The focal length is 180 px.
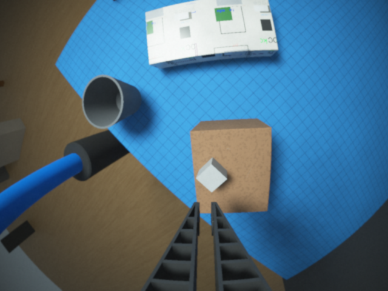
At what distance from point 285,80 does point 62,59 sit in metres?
0.458

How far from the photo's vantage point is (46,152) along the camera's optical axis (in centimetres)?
117.8

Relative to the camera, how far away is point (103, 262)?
1.418 meters

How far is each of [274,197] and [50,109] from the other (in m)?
1.488

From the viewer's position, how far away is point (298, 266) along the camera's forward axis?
0.345 meters

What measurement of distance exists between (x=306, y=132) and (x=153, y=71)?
27.8 centimetres

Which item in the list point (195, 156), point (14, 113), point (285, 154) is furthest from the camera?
point (14, 113)

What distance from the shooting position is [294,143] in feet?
0.911

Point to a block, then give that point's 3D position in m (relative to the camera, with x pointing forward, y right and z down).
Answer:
(212, 174), at (0.188, 0.019, 0.031)

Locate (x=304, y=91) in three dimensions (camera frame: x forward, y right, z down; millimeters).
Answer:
(253, 180, -89)

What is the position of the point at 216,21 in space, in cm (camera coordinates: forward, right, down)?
(21.1, 3.0, -17.2)

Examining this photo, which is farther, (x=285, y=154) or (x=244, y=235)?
(x=244, y=235)

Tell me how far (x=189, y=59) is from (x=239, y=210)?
218mm

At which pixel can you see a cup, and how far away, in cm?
(109, 100), 29.0 cm

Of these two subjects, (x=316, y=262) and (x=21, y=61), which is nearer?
(x=316, y=262)

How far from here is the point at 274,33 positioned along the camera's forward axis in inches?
7.97

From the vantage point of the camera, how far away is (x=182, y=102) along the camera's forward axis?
292mm

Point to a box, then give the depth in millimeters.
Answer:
[239,161], 204 millimeters

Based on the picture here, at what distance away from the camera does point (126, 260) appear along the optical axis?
1.323 meters

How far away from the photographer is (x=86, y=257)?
4.801 ft
